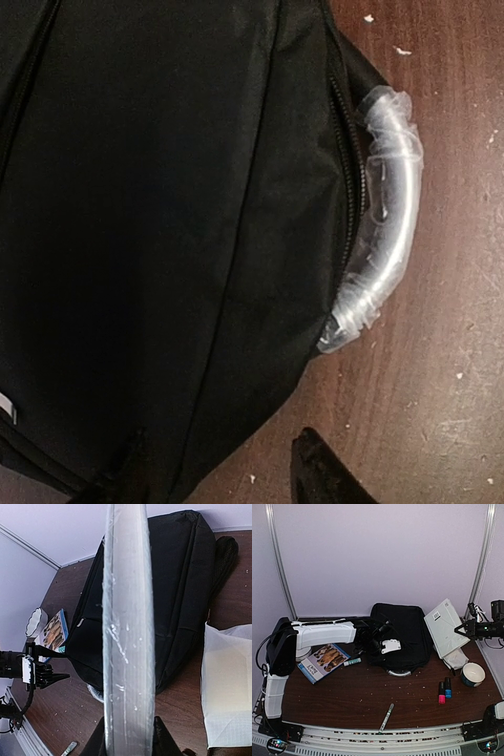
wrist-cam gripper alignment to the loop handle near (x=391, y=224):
Right: 6.4cm; up: 4.9cm
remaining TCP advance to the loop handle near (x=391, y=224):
5.6cm
